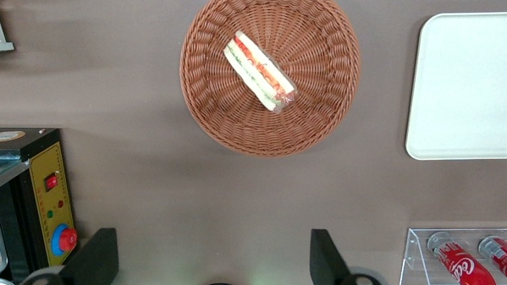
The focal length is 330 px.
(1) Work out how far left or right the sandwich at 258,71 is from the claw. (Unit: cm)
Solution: right by 4.1
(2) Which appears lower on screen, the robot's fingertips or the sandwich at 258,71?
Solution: The robot's fingertips
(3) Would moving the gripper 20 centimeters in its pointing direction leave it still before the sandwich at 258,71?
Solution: Yes
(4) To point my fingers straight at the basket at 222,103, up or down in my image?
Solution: up
